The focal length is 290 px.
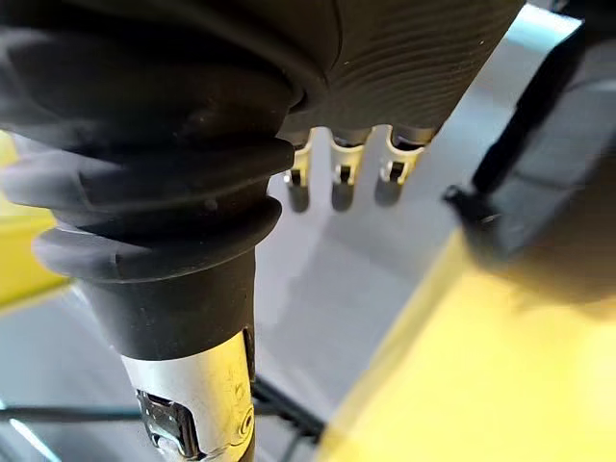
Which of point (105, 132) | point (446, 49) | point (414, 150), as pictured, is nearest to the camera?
point (105, 132)

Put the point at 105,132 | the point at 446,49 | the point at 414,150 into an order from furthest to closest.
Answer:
the point at 414,150, the point at 446,49, the point at 105,132

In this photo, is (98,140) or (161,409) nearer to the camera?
(98,140)

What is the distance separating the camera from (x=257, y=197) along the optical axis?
7.2 centimetres

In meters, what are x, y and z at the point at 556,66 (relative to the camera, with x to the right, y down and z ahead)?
(0.145, -0.100, 0.161)

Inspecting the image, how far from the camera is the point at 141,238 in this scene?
0.062 metres

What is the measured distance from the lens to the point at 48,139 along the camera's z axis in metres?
0.050

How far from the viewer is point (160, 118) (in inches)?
1.93

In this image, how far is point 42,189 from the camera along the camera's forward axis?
5.2cm

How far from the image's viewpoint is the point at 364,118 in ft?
0.302

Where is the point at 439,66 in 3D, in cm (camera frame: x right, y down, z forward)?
(3.5, -4.5, 7.3)

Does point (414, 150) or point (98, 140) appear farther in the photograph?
point (414, 150)

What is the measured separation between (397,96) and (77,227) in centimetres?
8.6

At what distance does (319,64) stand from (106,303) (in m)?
0.075

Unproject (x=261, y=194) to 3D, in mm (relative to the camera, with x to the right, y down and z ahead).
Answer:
(-10, -12, 73)

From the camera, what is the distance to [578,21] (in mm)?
159

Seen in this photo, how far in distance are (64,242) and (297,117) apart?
0.215ft

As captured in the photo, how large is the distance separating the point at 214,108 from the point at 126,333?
6.1cm

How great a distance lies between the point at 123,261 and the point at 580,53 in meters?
0.232

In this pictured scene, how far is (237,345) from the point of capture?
0.088 metres

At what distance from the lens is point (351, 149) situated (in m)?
0.143

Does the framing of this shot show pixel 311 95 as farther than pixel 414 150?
No
